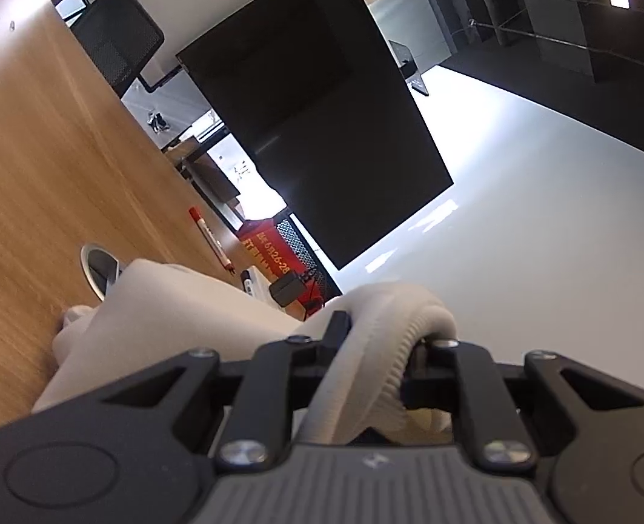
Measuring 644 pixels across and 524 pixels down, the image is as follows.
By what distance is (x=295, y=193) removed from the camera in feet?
5.603

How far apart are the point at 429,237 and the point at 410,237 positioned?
0.355 ft

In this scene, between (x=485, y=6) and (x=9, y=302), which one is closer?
(x=9, y=302)

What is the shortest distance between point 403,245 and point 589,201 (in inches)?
39.27

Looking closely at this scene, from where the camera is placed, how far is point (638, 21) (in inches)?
73.80

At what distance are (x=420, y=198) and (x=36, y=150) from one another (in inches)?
67.08

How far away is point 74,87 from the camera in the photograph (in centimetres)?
55.4

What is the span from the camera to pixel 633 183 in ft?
6.003

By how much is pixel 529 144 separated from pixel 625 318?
1.237 m

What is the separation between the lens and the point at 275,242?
1281 mm

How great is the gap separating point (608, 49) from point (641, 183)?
3.593ft

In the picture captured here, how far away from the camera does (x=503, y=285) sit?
190.1cm

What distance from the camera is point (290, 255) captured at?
1.262 meters

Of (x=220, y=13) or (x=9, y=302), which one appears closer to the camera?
(x=9, y=302)

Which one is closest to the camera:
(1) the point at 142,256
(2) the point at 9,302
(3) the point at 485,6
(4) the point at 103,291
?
(2) the point at 9,302

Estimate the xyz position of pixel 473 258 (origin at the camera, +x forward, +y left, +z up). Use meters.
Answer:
(2.074, -0.722, 0.012)

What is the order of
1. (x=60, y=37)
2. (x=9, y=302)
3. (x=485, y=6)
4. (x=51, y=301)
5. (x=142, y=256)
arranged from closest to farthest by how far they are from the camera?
(x=9, y=302) < (x=51, y=301) < (x=142, y=256) < (x=60, y=37) < (x=485, y=6)

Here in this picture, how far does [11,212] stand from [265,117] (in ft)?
4.335

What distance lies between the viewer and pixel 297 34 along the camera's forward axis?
4.553 ft

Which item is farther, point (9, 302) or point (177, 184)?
point (177, 184)

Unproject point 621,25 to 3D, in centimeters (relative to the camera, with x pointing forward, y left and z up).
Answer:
(199.9, -180.0, 141.4)

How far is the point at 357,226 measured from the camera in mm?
1880

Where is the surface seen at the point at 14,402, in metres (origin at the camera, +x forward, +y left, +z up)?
(0.188, 0.164, -0.078)
